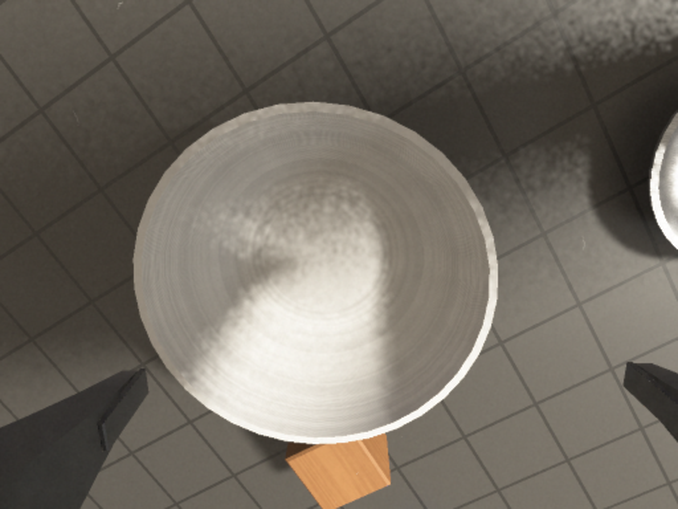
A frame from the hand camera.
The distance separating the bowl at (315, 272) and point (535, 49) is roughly 13.2 centimeters.
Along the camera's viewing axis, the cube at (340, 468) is 21.6 centimeters out.
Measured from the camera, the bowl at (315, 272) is 22.1 centimeters away.
